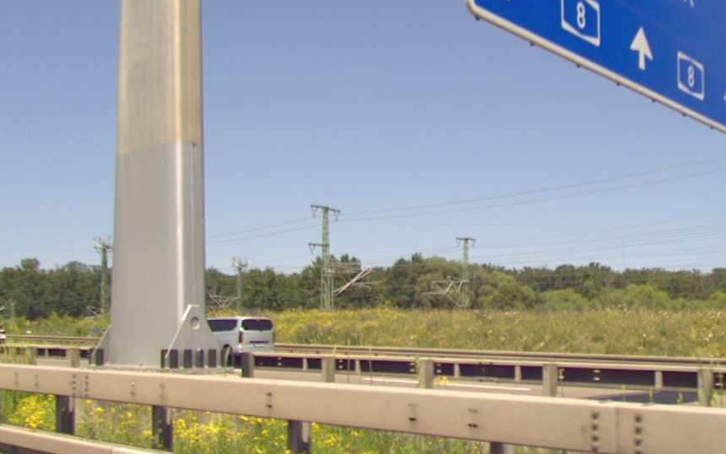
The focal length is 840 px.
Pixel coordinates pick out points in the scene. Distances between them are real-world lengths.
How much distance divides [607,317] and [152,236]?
31237mm

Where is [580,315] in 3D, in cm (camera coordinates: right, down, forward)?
(1026, 406, 3912)

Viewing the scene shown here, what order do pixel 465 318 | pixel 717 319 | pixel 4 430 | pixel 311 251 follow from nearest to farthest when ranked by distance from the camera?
pixel 4 430
pixel 717 319
pixel 465 318
pixel 311 251

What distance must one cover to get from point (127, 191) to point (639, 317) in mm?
30943

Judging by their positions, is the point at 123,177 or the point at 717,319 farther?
the point at 717,319

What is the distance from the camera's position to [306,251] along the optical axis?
71412 mm

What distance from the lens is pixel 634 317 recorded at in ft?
118

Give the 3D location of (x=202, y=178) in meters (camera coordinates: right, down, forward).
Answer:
(-1.48, -0.42, 8.09)

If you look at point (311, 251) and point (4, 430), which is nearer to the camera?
point (4, 430)

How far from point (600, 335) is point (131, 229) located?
30008mm

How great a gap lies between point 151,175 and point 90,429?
160 inches

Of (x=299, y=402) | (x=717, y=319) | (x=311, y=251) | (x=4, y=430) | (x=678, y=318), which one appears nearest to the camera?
(x=299, y=402)

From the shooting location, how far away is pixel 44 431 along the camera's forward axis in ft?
36.7

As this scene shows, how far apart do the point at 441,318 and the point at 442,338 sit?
2.51 m

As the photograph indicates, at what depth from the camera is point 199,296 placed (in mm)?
7775

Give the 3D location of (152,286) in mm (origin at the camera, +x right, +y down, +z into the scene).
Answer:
(-1909, 539, 7868)

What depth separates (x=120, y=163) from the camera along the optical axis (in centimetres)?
846

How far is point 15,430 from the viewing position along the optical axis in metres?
11.1

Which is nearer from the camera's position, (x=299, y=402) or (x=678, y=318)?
(x=299, y=402)

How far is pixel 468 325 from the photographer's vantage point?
41005 millimetres

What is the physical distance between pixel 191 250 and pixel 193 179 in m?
0.64

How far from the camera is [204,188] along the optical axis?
8114 millimetres

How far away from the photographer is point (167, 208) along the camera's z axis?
307 inches
